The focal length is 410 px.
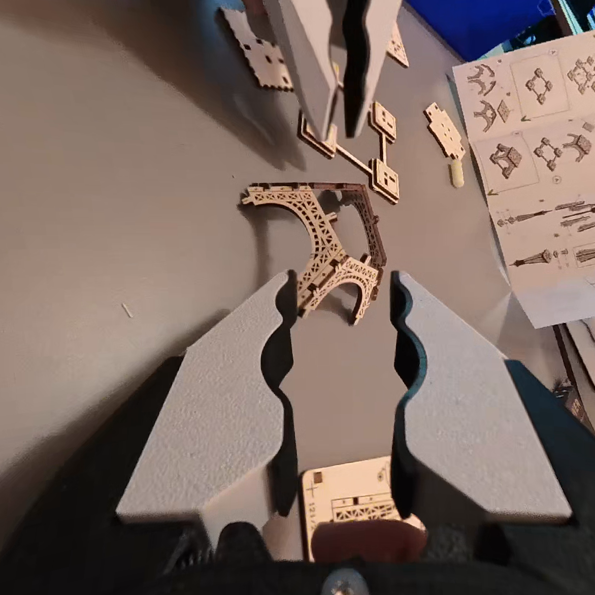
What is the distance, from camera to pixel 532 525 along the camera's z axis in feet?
0.18

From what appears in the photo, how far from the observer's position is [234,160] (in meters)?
0.20

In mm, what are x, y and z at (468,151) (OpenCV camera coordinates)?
(182, -151, 410)

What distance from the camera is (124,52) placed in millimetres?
183

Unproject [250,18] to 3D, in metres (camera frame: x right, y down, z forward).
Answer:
(-0.019, -0.133, 0.205)

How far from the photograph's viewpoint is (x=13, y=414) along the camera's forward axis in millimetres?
118

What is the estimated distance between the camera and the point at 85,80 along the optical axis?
6.59 inches

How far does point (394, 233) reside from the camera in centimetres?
26.6

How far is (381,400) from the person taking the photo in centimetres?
20.5

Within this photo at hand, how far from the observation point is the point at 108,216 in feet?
0.50

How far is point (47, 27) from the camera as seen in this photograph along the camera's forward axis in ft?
0.54

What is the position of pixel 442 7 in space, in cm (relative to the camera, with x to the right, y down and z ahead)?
(16.5, -31.7, 44.3)
